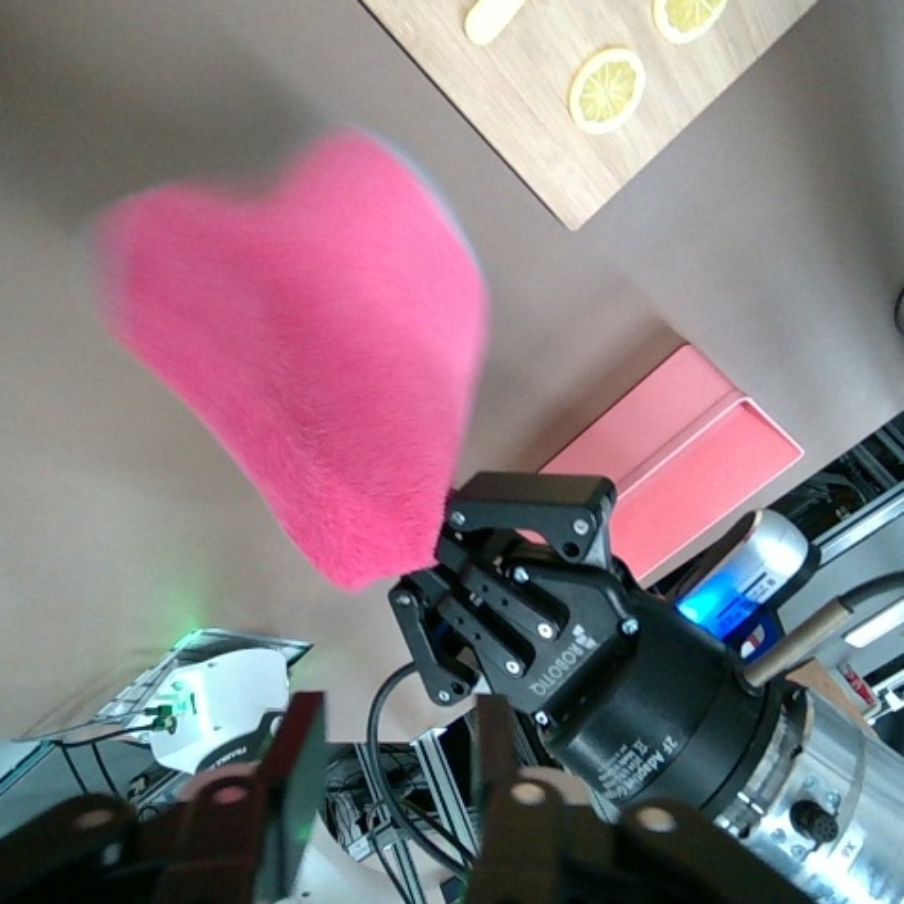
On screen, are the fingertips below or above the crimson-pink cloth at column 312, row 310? below
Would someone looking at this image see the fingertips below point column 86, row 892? no
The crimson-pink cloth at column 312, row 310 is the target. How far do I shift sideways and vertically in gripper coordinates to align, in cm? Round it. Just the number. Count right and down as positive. [-4, -11]
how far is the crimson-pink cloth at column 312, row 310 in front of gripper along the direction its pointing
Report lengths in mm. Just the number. 129
